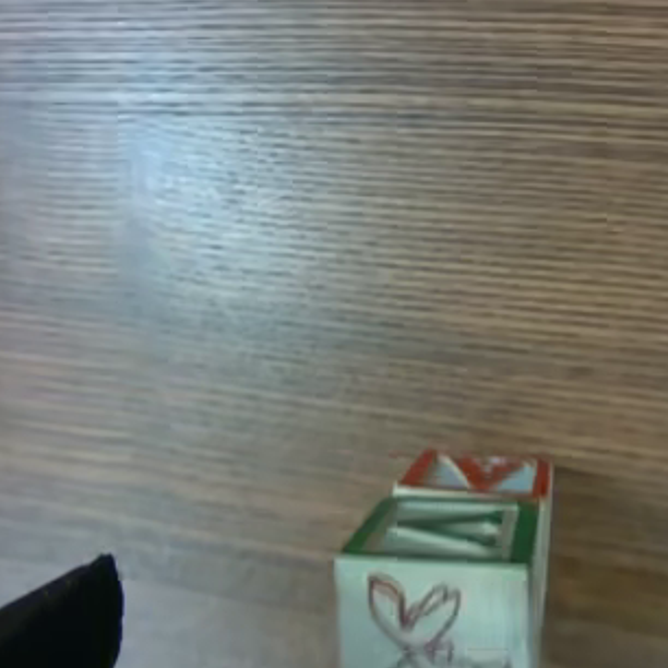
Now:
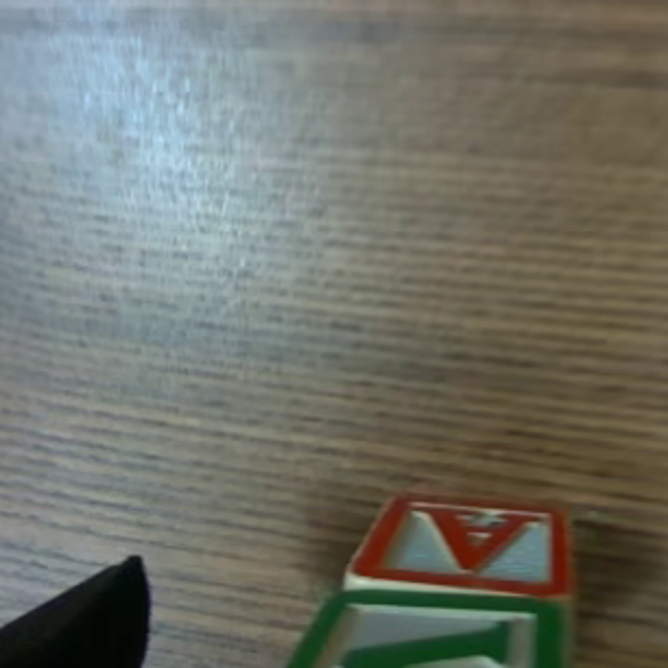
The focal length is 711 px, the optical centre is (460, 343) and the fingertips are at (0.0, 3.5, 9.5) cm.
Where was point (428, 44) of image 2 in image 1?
[454, 128]
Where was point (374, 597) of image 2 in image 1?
[413, 498]
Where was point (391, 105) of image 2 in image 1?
[426, 169]
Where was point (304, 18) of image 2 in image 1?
[367, 110]
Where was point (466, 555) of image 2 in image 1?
[476, 481]
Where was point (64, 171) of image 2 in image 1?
[191, 213]
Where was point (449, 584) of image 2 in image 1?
[465, 492]
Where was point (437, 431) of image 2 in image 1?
[456, 401]
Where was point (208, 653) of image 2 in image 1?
[281, 575]
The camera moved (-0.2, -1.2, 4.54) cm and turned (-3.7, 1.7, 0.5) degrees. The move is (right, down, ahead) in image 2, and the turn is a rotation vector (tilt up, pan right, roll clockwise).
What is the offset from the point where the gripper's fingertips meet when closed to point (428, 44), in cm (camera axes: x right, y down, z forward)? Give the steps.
In image 1: (454, 128)
Lens distortion: small
With the camera's turn undone = (454, 128) rotated by (3.7, -1.7, -0.5) degrees = (430, 77)
Parallax in y = 77 - 44 = 33 px
Pixels from centre = 77 - 343 = -266 px
Depth = (focal length * move down - pixels from centre * move ahead) / parallax = (711 * (-1.2) - (-266) * 4.54) / 33 = (-853.2 - (-1207.64)) / 33 = 354.44 / 33 = 10.7 cm
Right of the camera = (x - centre x) * depth / focal length = (428 - 460) * 10.7 / 711 = -0.5 cm
Down from the camera = (y - centre y) * depth / focal length = (44 - 343) * 10.7 / 711 = -4.5 cm
Offset = (right, down, depth) - fingertips = (-0.5, -4.5, 10.7) - (0.0, 3.5, 9.5) = (-0.5, -8.0, 1.2) cm
Is that point where the fingertips would close? no
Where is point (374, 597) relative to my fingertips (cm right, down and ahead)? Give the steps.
In image 1: (413, 498)
Lens distortion: small
With the camera's turn undone = (413, 498) rotated by (3.7, -1.7, -0.5) degrees = (394, 451)
Parallax in y = 451 - 597 = -146 px
Pixels from centre = 451 - 343 = 108 px
Depth = (focal length * move down - pixels from centre * move ahead) / parallax = (711 * (-1.2) - 108 * 4.54) / (-146) = (-853.2 - 490.32) / (-146) = -1343.52 / (-146) = 9.2 cm
Right of the camera = (x - centre x) * depth / focal length = (374 - 460) * 9.2 / 711 = -1.1 cm
Down from the camera = (y - centre y) * depth / focal length = (597 - 343) * 9.2 / 711 = 3.3 cm
Offset = (right, down, depth) - fingertips = (-1.1, 3.3, 9.2) - (0.0, 3.5, 9.5) = (-1.1, -0.2, -0.3) cm
Is that point where the fingertips would close? yes
